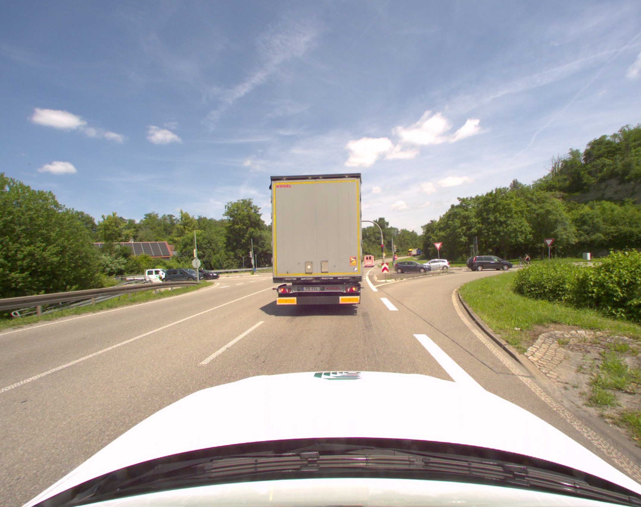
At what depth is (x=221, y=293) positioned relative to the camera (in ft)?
52.5

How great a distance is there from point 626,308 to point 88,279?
26.7 m

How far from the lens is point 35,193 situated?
16784mm

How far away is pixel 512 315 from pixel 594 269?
2.97 metres

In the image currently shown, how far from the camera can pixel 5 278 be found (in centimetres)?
1483

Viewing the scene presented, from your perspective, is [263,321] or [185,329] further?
[263,321]

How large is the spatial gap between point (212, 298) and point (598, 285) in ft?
44.8

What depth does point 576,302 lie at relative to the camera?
23.5ft

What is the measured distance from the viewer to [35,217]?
16507 mm

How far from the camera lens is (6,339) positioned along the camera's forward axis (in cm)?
674

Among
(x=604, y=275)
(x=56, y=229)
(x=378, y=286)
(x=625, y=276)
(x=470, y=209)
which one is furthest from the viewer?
(x=470, y=209)

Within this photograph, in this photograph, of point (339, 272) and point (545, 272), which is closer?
point (339, 272)

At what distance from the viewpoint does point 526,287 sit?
1096cm

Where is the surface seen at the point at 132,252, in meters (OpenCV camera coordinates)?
(-34.67, -0.06, 55.27)

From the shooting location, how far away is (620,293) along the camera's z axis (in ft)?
19.2

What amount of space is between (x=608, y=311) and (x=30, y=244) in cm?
2420

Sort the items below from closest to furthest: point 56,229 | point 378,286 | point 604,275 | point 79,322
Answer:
point 604,275, point 79,322, point 378,286, point 56,229

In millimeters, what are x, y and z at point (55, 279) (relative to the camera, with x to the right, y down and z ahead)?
(-16414, 1613, 18651)

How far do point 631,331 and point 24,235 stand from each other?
25.5 m

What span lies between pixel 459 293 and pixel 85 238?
2357 cm

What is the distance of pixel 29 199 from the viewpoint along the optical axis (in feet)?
57.4

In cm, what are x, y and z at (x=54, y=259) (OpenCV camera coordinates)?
(-1387, 35, 1574)

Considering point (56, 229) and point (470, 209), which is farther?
point (470, 209)
